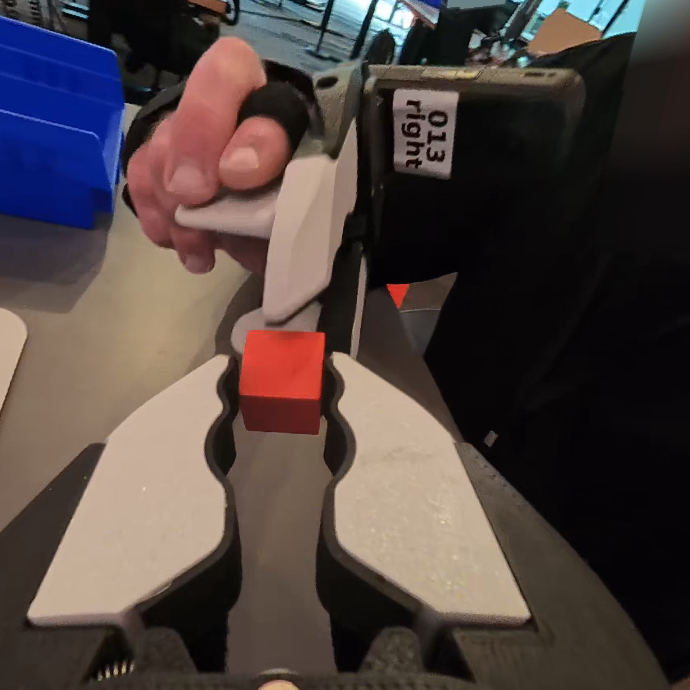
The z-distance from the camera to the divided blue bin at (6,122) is 0.35 m.
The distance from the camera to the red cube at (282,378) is 0.13 m.
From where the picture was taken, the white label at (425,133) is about 0.23 m away.
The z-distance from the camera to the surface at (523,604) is 0.06 m.
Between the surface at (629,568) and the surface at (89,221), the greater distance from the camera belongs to the surface at (89,221).
